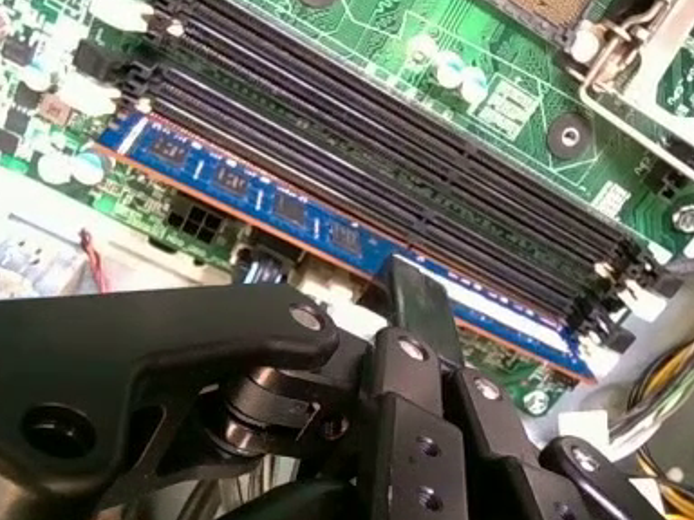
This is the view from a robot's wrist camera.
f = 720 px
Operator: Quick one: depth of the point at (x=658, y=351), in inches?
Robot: About 9.0 inches.
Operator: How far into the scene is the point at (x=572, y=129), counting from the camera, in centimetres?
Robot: Around 18.8 centimetres.
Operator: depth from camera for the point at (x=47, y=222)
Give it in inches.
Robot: About 8.3 inches from the camera.
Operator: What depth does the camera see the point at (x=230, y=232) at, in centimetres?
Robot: Maybe 19.6 centimetres.
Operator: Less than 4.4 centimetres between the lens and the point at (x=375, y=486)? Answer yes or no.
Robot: no
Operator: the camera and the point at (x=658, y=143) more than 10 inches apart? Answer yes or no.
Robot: no
